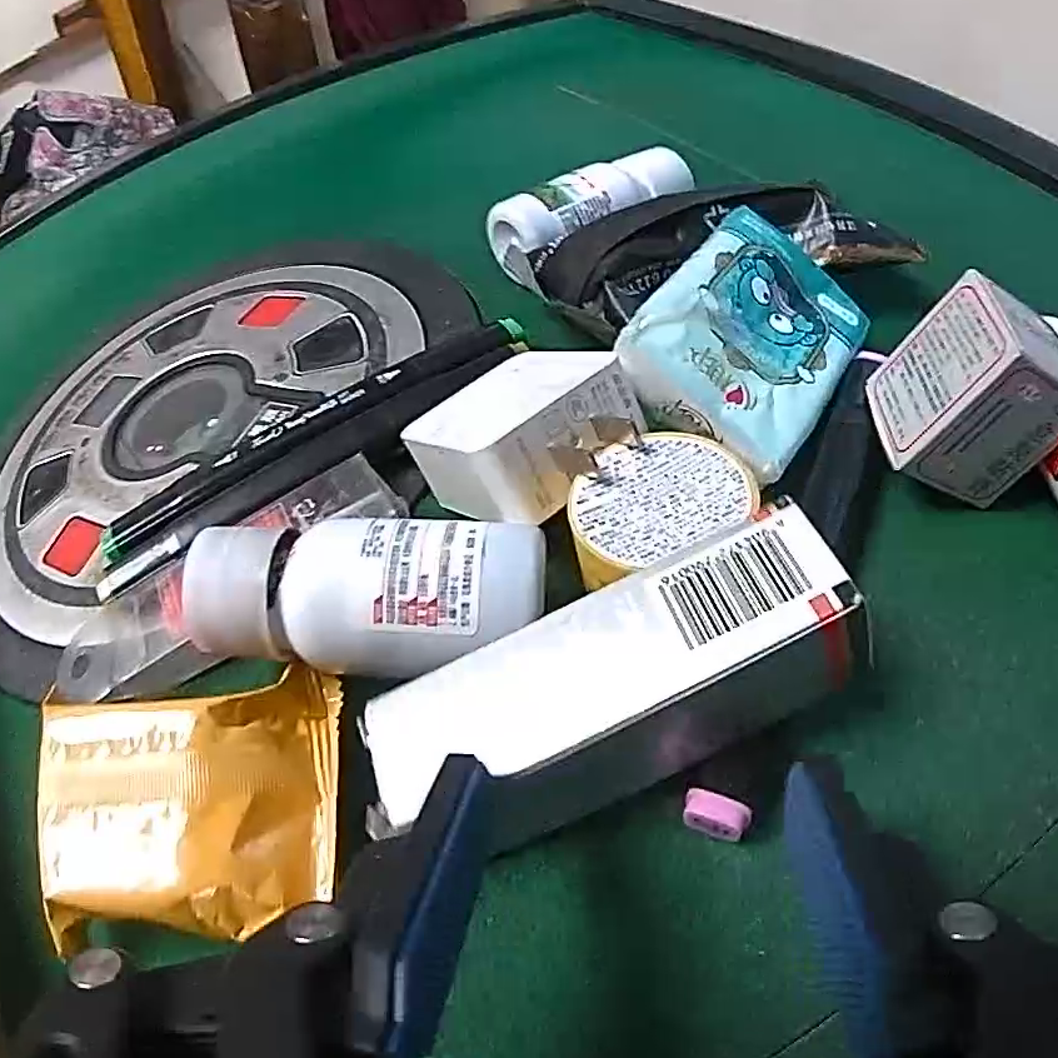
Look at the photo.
Would the barcode be in the half of this photo touching the neighbouring image if the neighbour went on the left?
Answer:
No
Seen from the camera, does reaching the barcode from its left put the hand between the yellow packet at (195, 812) and the barcode?
Answer:
Yes
If the cardboard box at (981, 388) were nudged away from the picture's centre line, which way would it travel, right or left?
Answer:
Right
If the wrist turned the camera toward the cardboard box at (981, 388), would it be turning right or left?
Answer:
Right
